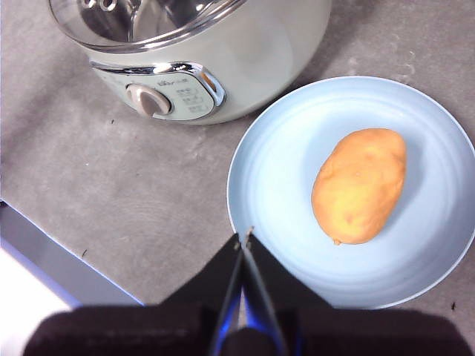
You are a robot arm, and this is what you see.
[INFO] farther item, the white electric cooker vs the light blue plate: light blue plate
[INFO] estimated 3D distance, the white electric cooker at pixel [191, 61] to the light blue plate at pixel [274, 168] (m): 0.125
